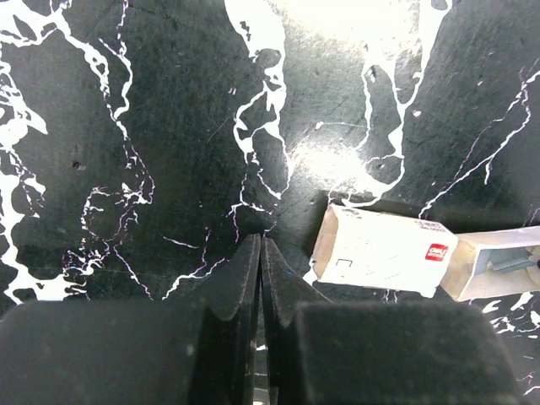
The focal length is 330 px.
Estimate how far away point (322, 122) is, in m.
0.129
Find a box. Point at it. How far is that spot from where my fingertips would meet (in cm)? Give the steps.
Where the fingertips would meet: pixel (259, 245), depth ≈ 14.9 cm
Box: pixel (364, 248), depth ≈ 13.5 cm
Forward = object depth - fingertip depth = 13.5 - 14.9 = -1.4 cm
Right of the fingertips ≈ 4.3 cm
Down from the fingertips ≈ 0.0 cm
Distance = √(forward² + right² + down²) = √((-1.4)² + 4.3² + 0.0²) = 4.5 cm
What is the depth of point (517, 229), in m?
0.154
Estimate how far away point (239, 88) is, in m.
0.121
